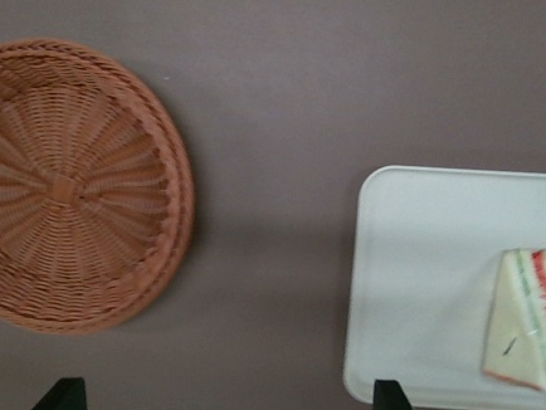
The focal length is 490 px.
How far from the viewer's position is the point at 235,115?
1.670 feet

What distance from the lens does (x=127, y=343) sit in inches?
21.84

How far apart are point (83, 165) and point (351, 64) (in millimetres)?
295

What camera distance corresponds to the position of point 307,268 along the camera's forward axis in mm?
528

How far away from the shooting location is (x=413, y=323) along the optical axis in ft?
1.729

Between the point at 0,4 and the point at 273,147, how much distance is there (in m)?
0.318

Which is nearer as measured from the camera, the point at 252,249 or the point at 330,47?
the point at 330,47

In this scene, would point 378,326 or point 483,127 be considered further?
point 378,326

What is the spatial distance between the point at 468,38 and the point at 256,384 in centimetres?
43.0

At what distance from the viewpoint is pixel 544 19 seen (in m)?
0.477

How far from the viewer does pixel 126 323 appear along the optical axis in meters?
0.551

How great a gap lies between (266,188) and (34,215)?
9.97 inches

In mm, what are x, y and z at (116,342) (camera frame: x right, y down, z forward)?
(-181, 160, 555)

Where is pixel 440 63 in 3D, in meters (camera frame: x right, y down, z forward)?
(0.166, -0.139, 0.489)

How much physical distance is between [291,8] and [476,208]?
27.6cm

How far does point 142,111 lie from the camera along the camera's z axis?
485 millimetres

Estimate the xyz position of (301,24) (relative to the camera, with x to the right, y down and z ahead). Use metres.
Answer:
(0.028, -0.179, 0.492)

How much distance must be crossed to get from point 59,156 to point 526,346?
49.7 cm

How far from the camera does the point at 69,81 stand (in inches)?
19.57

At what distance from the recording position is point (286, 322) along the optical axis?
0.538 meters
